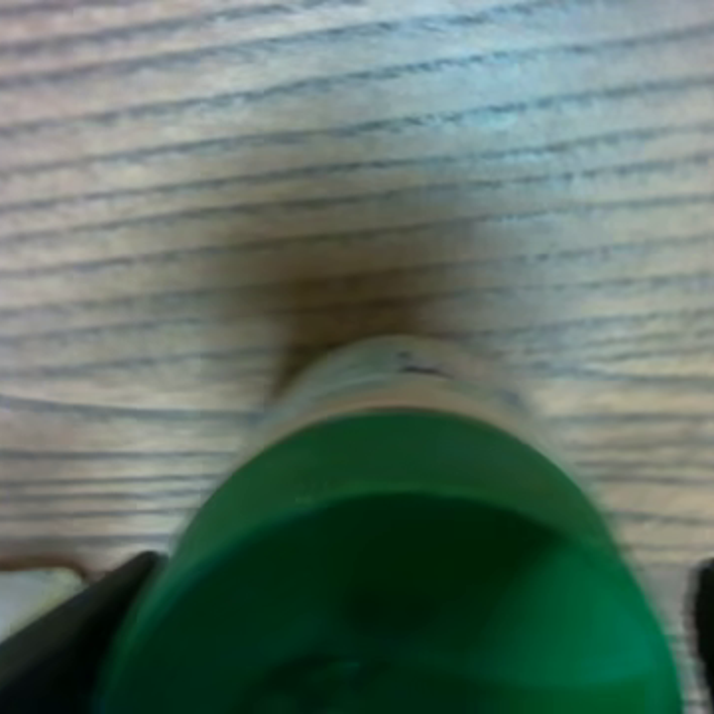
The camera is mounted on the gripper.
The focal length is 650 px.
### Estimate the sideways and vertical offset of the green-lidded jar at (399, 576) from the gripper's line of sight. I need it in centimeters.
0 left / 2 up

